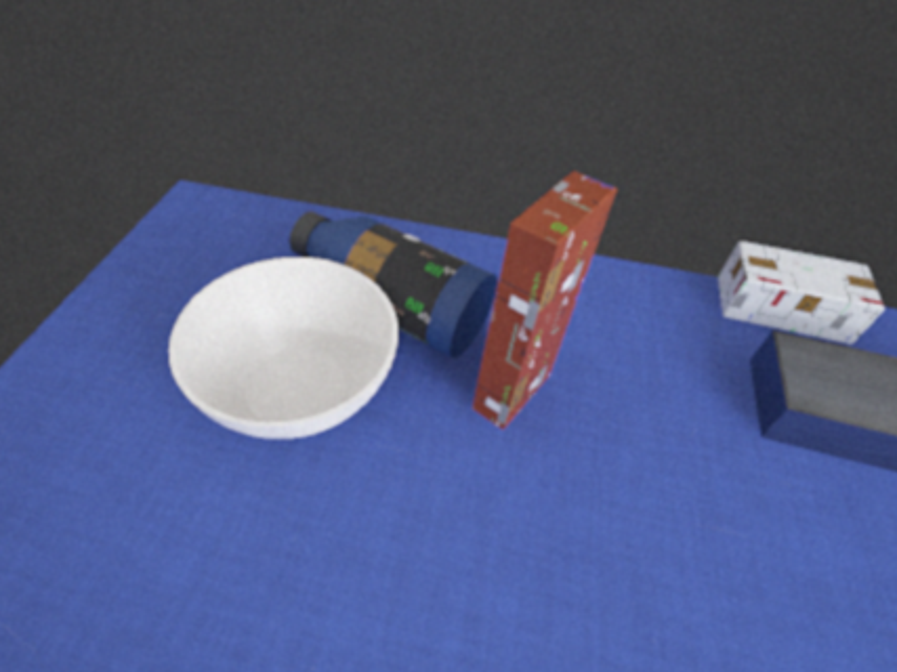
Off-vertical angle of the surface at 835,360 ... 0°
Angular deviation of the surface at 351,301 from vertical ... 25°
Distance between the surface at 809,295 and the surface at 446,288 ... 0.218 m
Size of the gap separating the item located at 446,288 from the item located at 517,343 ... 0.025 m
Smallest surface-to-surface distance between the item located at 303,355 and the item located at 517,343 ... 0.042 m
